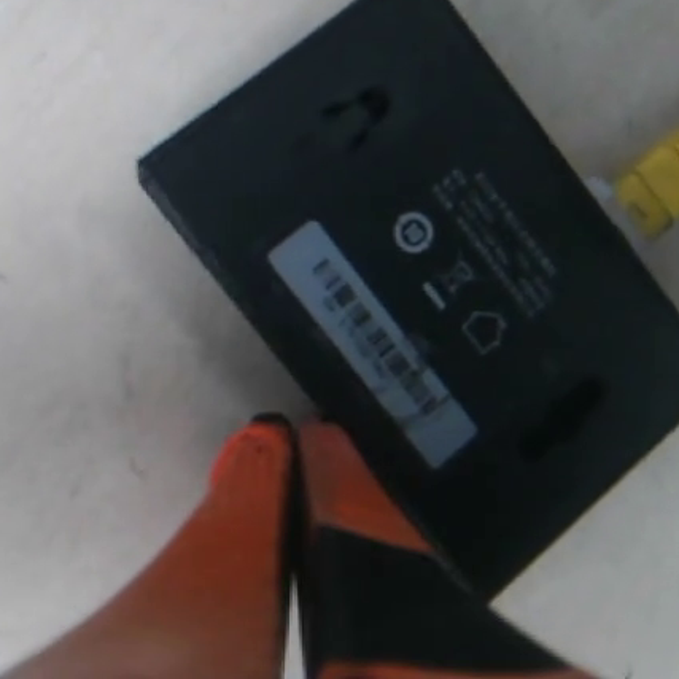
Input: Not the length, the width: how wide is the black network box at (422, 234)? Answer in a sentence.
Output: The black network box at (422, 234) has a width of 5.1 cm.
